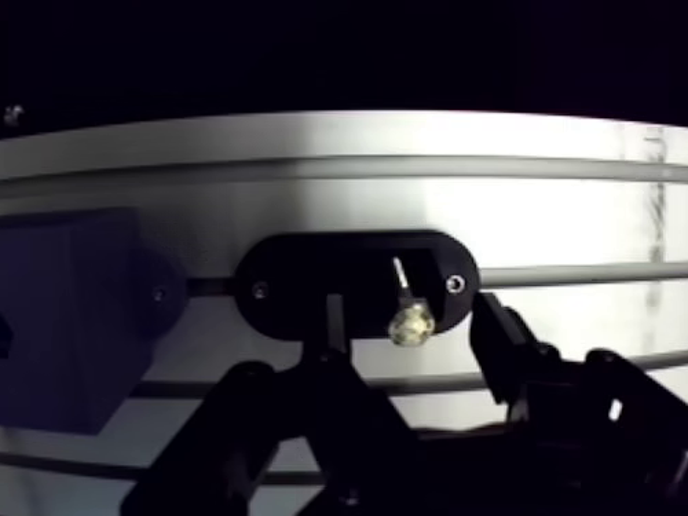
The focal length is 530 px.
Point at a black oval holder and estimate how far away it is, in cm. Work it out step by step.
Position in the image: (288, 281)
Edge pixels: (231, 288), (480, 280)
Span in the image = sqrt((480 - 231)**2 + (288 - 280)**2) = 249 px
True span ~ 10.6 cm
Distance = focal length * true span / span in the image = 530 * 10.6 / 249 = 22.6 cm
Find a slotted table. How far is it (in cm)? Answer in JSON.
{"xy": [590, 205], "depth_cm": 22.2}
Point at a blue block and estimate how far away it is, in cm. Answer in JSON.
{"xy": [41, 322], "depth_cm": 16.0}
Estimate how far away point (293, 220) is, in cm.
22.4
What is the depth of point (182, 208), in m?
0.224
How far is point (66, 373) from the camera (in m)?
0.163
